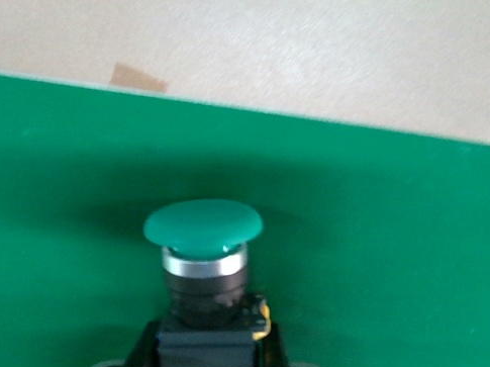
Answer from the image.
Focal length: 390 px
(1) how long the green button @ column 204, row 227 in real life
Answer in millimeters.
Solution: 39
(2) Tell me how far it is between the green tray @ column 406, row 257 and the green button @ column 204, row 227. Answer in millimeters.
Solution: 78
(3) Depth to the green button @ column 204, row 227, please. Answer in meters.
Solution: 0.129
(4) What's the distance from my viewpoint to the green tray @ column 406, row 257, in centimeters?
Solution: 14.8
